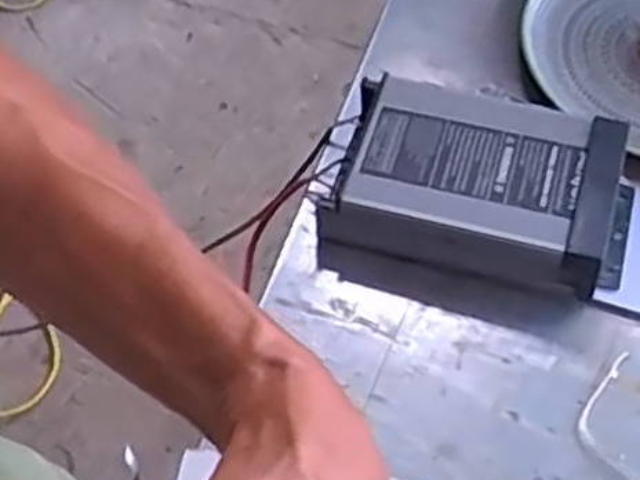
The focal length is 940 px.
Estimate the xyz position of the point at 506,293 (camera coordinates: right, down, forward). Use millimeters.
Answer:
(118, 34, 591)

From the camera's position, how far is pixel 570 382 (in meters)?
0.56

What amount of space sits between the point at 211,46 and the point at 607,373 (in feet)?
4.46

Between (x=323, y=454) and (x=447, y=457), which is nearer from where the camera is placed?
(x=323, y=454)

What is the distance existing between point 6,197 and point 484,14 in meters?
0.49

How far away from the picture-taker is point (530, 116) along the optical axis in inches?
23.67

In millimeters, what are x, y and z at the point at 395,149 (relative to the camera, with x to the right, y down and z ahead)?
(49, -58, 608)

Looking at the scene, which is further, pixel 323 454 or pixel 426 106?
pixel 426 106

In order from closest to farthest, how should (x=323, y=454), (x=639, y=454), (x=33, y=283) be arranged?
(x=323, y=454), (x=33, y=283), (x=639, y=454)

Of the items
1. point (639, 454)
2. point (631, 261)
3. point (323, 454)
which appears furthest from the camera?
point (631, 261)

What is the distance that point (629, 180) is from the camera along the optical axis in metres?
0.65

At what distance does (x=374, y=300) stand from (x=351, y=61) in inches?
47.14

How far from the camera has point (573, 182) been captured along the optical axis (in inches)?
22.72

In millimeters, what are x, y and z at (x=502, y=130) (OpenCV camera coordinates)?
(118, -71, 602)

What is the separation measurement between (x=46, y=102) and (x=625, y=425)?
0.37 m

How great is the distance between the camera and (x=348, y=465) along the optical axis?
0.27 meters

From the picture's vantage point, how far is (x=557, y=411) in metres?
0.55

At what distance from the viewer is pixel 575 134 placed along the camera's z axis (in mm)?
595

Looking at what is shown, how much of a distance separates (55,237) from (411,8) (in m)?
0.48

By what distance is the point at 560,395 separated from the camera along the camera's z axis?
1.813 feet

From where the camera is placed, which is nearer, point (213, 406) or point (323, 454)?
point (323, 454)

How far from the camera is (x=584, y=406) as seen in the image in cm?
54.8

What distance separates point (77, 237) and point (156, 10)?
61.57 inches
